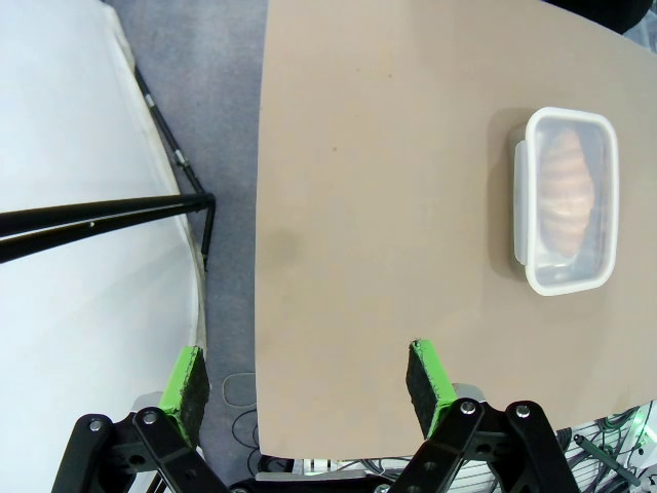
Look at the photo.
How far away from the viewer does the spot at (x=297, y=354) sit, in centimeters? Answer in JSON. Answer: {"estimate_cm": 40.3}
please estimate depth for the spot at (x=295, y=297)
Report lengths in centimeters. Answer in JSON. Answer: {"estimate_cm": 38.9}
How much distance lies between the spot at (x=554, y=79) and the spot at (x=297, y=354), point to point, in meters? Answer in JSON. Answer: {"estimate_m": 0.443}
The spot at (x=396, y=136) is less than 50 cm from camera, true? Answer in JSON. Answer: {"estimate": true}
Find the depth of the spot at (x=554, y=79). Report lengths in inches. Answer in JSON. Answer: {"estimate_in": 13.9}
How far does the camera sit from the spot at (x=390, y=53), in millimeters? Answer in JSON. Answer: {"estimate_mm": 343}
